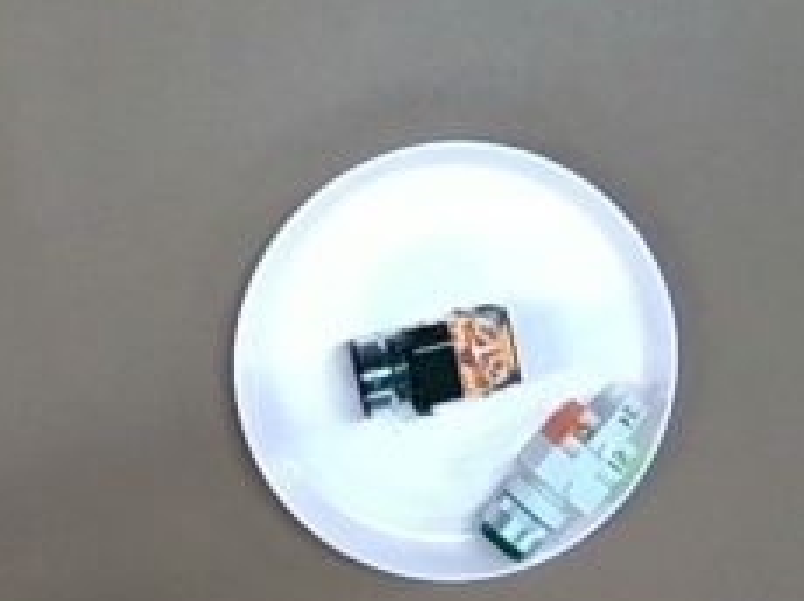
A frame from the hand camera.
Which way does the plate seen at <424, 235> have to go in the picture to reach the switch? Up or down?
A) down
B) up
A
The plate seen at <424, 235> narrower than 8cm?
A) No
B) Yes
A
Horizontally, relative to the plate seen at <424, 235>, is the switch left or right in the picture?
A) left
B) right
B
